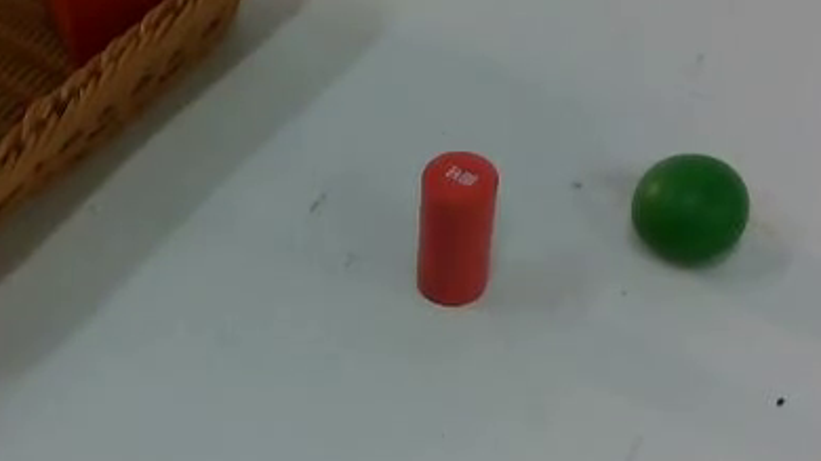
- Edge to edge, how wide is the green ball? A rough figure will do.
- 0.04 m.
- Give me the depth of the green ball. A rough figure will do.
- 0.51 m.
